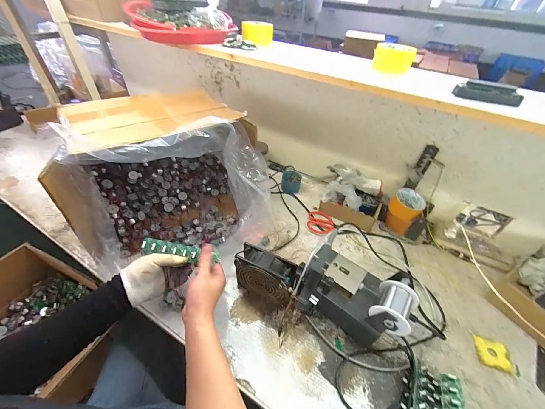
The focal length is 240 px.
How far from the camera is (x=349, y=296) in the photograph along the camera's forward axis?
459 millimetres

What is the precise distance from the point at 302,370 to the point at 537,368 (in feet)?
1.458

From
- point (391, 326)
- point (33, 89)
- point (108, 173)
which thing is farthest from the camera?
point (33, 89)

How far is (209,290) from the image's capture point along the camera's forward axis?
1.343 feet

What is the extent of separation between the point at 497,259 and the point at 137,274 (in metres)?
0.837

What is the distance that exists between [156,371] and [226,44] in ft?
2.952

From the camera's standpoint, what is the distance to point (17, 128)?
2.889ft

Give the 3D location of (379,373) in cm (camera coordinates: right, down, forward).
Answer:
(19.6, 30.9, 43.1)

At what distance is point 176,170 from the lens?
70.5cm

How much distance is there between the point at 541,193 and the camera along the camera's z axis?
531mm

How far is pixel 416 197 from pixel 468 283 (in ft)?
0.777

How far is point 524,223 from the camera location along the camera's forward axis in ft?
1.922

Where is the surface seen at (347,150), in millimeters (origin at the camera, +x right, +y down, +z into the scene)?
(234, -169, 733)

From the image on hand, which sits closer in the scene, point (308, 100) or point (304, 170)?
point (308, 100)

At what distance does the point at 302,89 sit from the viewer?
2.280 ft

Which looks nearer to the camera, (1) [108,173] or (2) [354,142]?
(1) [108,173]

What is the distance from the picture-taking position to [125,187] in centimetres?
62.7

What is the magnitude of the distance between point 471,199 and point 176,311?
2.487ft

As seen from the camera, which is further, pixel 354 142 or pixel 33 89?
pixel 33 89

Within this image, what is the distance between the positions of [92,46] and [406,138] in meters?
1.588

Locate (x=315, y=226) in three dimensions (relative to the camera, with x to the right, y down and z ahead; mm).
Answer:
(124, 62, 675)

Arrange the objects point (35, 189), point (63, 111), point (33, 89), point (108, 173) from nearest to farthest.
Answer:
1. point (63, 111)
2. point (108, 173)
3. point (35, 189)
4. point (33, 89)

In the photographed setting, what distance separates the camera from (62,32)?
0.835 meters
